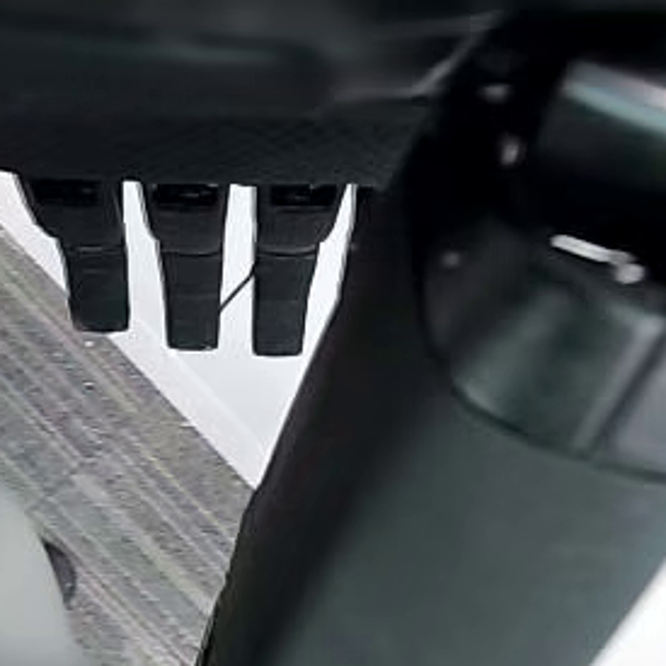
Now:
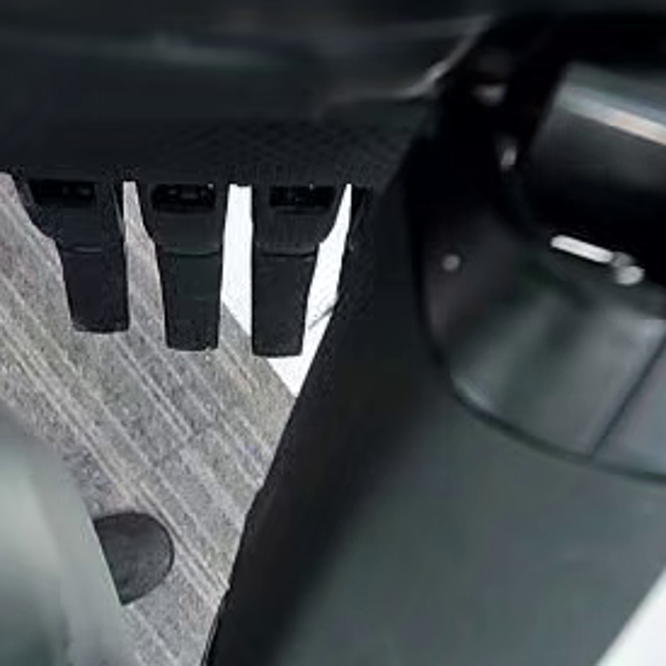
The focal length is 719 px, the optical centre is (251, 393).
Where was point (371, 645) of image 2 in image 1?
on the gripper
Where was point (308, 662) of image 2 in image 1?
on the gripper
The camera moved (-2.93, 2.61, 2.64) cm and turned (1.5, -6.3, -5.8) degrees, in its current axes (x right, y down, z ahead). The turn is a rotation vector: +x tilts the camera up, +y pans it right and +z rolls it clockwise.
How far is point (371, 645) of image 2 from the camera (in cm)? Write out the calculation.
Same point in image 1: it moves with the camera, so can't triangulate
Estimated depth ≈ 6.2 cm
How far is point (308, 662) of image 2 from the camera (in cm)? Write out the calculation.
Same point in image 1: it moves with the camera, so can't triangulate
Estimated depth ≈ 6.5 cm
